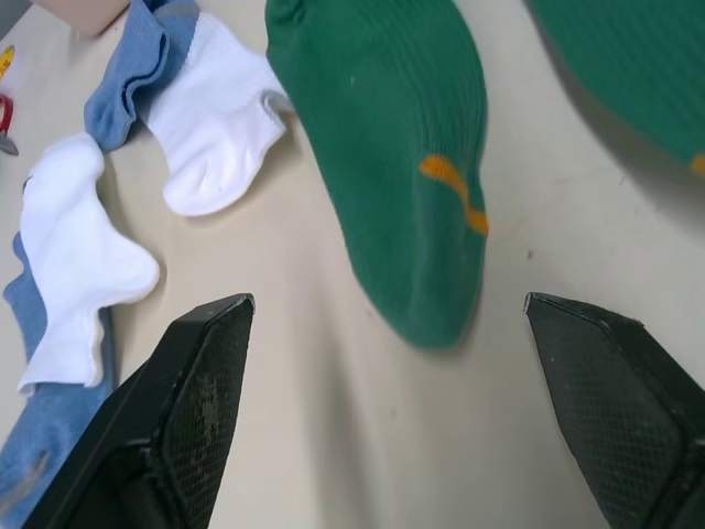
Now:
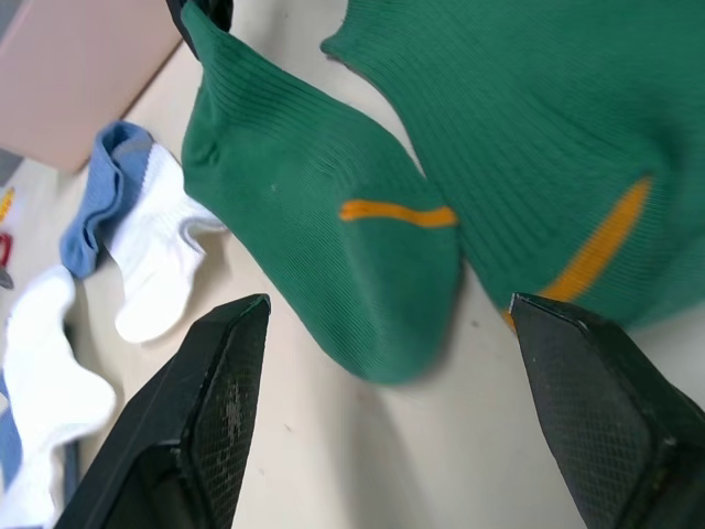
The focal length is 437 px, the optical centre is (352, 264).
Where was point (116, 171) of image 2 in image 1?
[163, 32]
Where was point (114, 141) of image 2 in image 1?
[153, 2]
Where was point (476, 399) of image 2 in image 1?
[608, 297]
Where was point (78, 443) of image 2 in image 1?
[112, 312]
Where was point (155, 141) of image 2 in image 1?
[203, 9]
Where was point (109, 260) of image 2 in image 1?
[145, 132]
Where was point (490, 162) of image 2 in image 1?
[659, 58]
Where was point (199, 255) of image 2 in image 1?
[278, 128]
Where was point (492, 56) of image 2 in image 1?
out of view
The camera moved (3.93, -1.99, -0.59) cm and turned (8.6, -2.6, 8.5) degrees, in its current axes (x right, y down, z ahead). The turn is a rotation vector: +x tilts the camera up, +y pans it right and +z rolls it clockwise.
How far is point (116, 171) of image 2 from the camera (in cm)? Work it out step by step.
In image 1: (163, 32)
Lens distortion: small
Without the rotation = (163, 32) rotated by (-8.6, 2.6, -8.5) degrees = (171, 140)
Parallax in x = 171 - 116 = 55 px
Pixels from centre = 171 - 352 = -181 px
Depth = (focal length · move right - pixels from centre · move ahead) / parallax = (437 · 3.93 - (-181) · (-0.59)) / 55 = (1717.41 - 106.79) / 55 = 1610.62 / 55 = 29.3 cm
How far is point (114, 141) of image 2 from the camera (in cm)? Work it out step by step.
In image 1: (153, 2)
Lens distortion: small
Without the rotation = (153, 2) rotated by (-8.6, 2.6, -8.5) degrees = (160, 115)
Parallax in x = 160 - 114 = 46 px
Pixels from centre = 160 - 352 = -192 px
Depth = (focal length · move right - pixels from centre · move ahead) / parallax = (437 · 3.93 - (-192) · (-0.59)) / 46 = (1717.41 - 113.28) / 46 = 1604.13 / 46 = 34.9 cm
